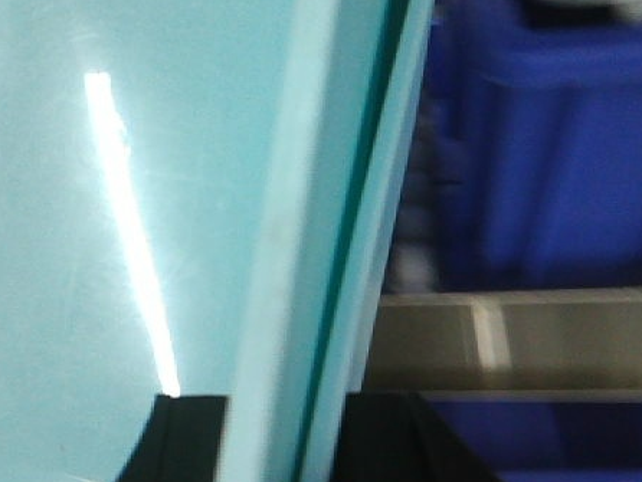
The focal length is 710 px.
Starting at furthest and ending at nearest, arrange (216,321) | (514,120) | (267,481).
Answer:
1. (514,120)
2. (216,321)
3. (267,481)

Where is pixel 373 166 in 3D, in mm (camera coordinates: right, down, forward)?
(8, -12, 116)

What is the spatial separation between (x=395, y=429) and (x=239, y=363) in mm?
28

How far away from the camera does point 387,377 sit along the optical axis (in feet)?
1.44

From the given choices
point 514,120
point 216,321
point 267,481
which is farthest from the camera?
point 514,120

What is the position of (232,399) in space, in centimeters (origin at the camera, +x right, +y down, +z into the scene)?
(-1.0, 1.8, 8.2)

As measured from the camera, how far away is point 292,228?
0.09 meters

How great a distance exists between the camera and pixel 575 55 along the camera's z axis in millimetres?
283

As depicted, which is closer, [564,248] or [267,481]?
[267,481]

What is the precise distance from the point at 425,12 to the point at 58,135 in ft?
0.39

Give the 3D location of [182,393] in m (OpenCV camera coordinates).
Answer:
(-0.036, 0.040, 0.184)

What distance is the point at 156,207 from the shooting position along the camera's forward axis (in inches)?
7.39

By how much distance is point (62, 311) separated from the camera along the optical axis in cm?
19.3

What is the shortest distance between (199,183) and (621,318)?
303 millimetres

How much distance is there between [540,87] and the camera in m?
0.29

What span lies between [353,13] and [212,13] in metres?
0.10

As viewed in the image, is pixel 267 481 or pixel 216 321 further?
pixel 216 321

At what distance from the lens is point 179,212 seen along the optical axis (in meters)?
0.19

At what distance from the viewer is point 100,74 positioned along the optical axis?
191 millimetres

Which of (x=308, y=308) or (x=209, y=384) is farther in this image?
(x=209, y=384)

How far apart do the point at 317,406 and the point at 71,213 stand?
12.1cm

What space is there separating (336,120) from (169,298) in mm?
102

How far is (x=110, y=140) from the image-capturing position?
0.625ft
